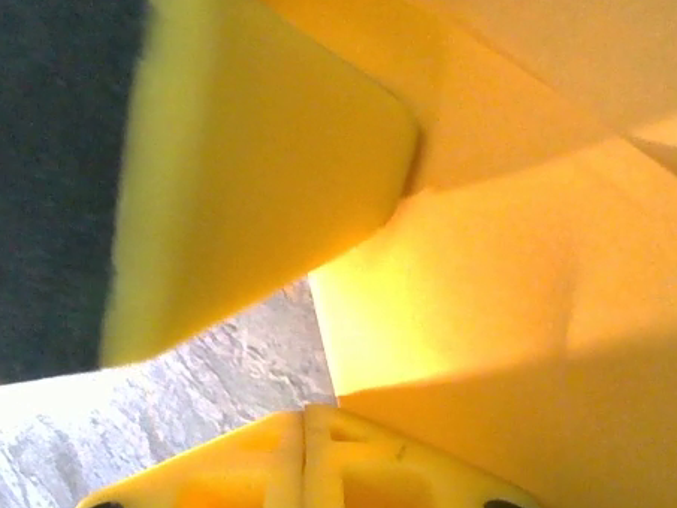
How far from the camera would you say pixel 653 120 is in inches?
2.39

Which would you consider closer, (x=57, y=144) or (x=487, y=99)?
(x=57, y=144)

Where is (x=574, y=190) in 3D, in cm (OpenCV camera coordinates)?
(2.6, -0.7, 6.7)

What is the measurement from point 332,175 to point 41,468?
150 millimetres

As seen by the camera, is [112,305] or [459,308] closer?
[112,305]

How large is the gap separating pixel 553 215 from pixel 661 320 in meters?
0.02

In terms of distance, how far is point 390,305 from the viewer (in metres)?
0.08

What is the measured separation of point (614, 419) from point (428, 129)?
41mm

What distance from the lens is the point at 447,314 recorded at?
0.258 ft

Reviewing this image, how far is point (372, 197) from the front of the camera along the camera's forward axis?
0.225ft

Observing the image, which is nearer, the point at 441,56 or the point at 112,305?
the point at 112,305

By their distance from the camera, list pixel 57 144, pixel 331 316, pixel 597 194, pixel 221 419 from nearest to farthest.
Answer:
pixel 57 144 → pixel 597 194 → pixel 331 316 → pixel 221 419

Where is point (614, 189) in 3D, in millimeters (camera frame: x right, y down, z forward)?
(30, -7, 64)

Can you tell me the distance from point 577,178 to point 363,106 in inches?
1.01

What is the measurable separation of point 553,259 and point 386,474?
33 mm

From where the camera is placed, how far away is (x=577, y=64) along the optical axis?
0.206ft

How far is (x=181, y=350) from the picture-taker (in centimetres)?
11.4

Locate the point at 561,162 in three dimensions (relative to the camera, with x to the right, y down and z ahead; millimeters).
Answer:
(25, -10, 66)

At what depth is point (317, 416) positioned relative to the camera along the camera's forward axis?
8.8 centimetres

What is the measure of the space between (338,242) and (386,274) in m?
0.02

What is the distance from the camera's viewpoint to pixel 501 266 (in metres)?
0.07

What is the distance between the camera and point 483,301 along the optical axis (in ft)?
0.25

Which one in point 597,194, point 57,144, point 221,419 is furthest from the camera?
point 221,419
